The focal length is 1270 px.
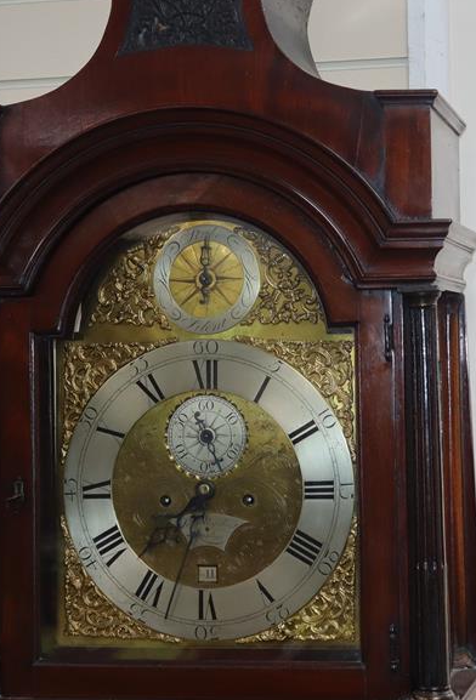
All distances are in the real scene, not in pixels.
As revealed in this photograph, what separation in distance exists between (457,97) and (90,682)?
2.73 ft

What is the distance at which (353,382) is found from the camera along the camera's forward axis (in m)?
1.29

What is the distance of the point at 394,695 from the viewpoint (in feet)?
4.15

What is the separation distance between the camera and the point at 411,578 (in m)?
1.27

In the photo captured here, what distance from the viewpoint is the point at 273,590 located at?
4.26ft

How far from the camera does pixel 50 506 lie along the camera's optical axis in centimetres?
134

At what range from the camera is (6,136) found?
1327mm

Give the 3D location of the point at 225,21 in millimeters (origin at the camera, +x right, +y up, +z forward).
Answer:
(-13, 339, 1302)

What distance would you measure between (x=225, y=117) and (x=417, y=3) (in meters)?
0.46

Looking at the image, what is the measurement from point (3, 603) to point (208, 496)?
0.25 m

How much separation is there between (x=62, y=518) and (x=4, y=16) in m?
0.74

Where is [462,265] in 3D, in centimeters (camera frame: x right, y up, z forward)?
(26, 10, 149)

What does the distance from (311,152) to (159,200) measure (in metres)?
0.17

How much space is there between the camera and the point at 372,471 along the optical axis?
128 cm

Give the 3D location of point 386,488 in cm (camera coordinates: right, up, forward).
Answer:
(15, -14, 128)

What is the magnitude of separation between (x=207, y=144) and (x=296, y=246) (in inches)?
5.5

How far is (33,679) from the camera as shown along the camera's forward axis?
4.35 ft

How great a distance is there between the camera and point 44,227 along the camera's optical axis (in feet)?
4.33
